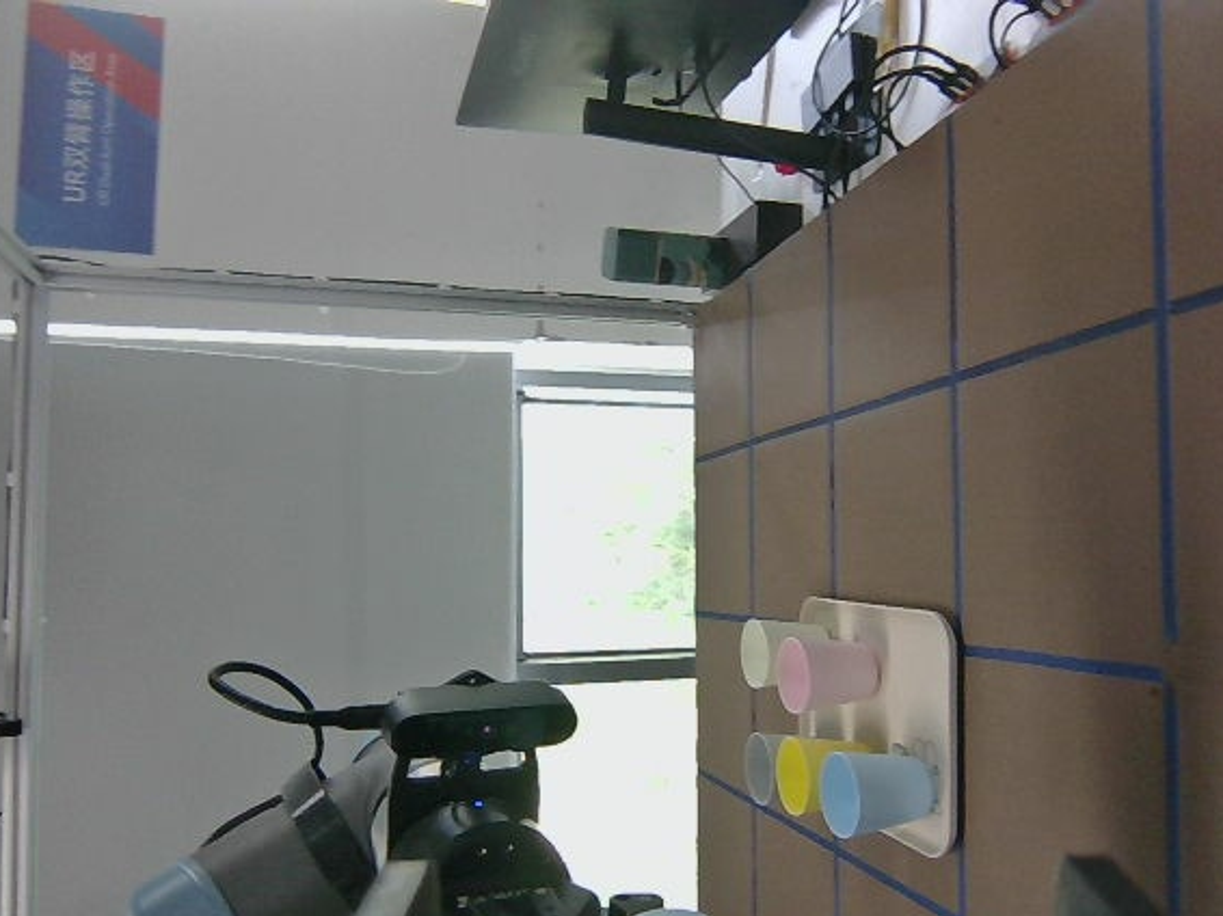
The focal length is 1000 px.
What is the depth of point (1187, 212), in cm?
62.8
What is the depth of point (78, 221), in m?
2.15
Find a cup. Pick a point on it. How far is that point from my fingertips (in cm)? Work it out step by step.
Where the fingertips would meet: at (741, 887), depth ≈ 16.0 cm
Cup: at (869, 789), depth ≈ 87.2 cm
Forward = object depth - fingertip depth = 87.2 - 16.0 = 71.2 cm
Right of the fingertips ≈ 16.0 cm
Down from the fingertips ≈ 18.2 cm
Straight-line distance = sqrt(forward^2 + right^2 + down^2) = sqrt(71.2^2 + 16.0^2 + 18.2^2) = 75.2 cm
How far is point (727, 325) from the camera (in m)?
1.41
